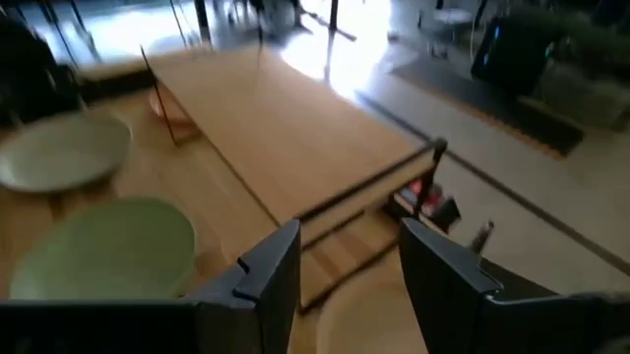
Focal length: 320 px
claw alignment to the pale plate @ <116, 254> (millimetres) = left: 279 / down: 185
fingertips to the pale plate @ <116, 254> along approach axis (millimetres) = 257
